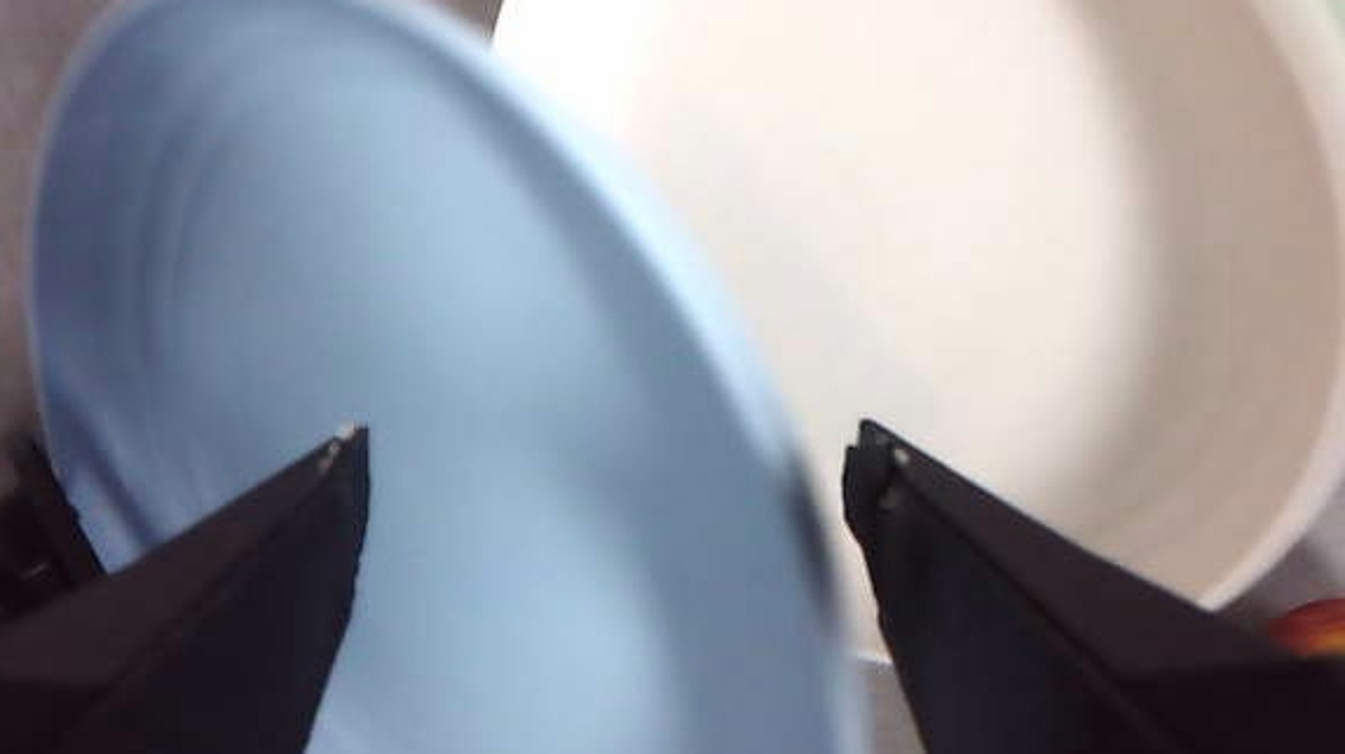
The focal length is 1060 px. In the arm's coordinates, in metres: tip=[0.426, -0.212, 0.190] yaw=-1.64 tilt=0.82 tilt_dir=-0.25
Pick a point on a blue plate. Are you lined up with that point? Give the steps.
Blue plate: pixel (387, 387)
Spot straight below the gripper: (543, 551)
Offset right in the image ~ -0.029 m
Offset up in the image ~ 0.031 m
Image right, in the arm's axes = (cos(yaw), sin(yaw)) = (cos(-1.64), sin(-1.64)) = (-0.069, -0.998)
Image up, in the arm's axes = (-sin(yaw), cos(yaw)) = (0.998, -0.069)
Move = offset right * image right + offset up * image up = -0.029 * (-0.069, -0.998) + 0.031 * (0.998, -0.069) = (0.033, 0.027) m
Target = tip + move = (0.426, -0.212) + (0.033, 0.027) = (0.459, -0.185) m
Length of the move = sqrt(0.033**2 + 0.027**2) = 0.043 m
Lined up (within 0.02 m)? 0.043 >= 0.02, so no
